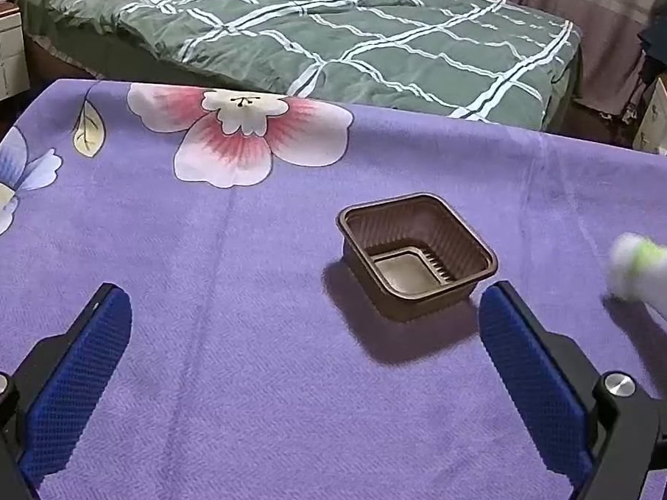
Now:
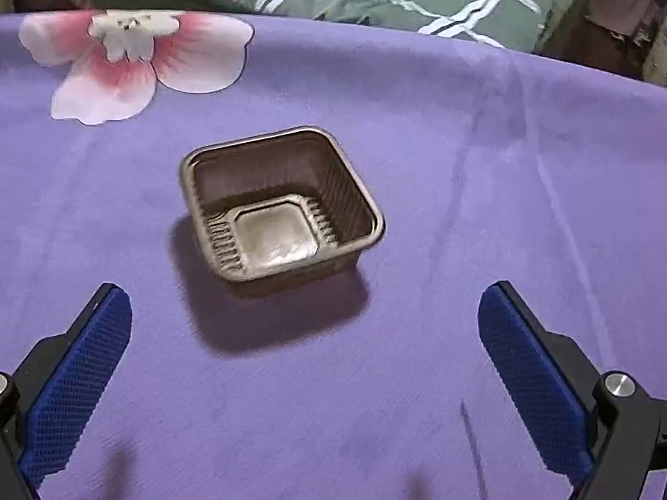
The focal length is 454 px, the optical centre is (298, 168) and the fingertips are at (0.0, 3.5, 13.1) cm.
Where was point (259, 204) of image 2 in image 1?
[387, 254]
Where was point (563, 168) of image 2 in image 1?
[598, 226]
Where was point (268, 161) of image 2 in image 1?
[394, 219]
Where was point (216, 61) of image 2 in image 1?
[322, 140]
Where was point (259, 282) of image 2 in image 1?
[416, 306]
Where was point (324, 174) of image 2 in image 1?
[435, 230]
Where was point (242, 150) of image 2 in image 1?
[378, 210]
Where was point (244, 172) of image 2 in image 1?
[378, 228]
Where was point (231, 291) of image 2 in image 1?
[387, 318]
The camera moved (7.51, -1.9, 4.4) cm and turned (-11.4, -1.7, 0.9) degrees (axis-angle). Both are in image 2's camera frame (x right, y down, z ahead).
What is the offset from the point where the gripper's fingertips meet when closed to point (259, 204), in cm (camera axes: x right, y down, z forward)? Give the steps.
Match in image 1: (387, 254)
Lens distortion: small
Corrected for the turn = (387, 254) rotated by (11.4, 1.7, -0.9) degrees = (400, 161)
Disparity in x = 400 − 259 = 141 px
Pixels from centre = 400 − 298 = 102 px
Depth = (focal length × move right − pixels from centre × move ahead) / disparity = (454 × 7.51 − 102 × 4.4) / 141 = (3409.54 − 448.8) / 141 = 2960.74 / 141 = 21.0 cm
Right of the camera = (x − centre x) × depth / focal length = (259 − 298) × 21.0 / 454 = -1.8 cm
Down from the camera = (y − centre y) × depth / focal length = (204 − 168) × 21.0 / 454 = 1.7 cm
From the fingertips = (right, down, depth) − fingertips = (-1.8, 1.7, 21.0) − (0.0, 3.5, 13.1) = (-1.8, -1.8, 7.9) cm
Between the fingers? no
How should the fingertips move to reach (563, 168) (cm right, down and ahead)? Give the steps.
Match in image 1: (598, 226)
Lens distortion: too large to triangulate
Estimated depth ≈ 23.7 cm
Right of the camera ≈ 15.8 cm
Down from the camera ≈ 0.0 cm
From the fingertips = (right, down, depth) − fingertips = (15.8, 0.0, 23.7) − (0.0, 3.5, 13.1) = (15.8, -3.5, 10.6) cm
Between the fingers? no
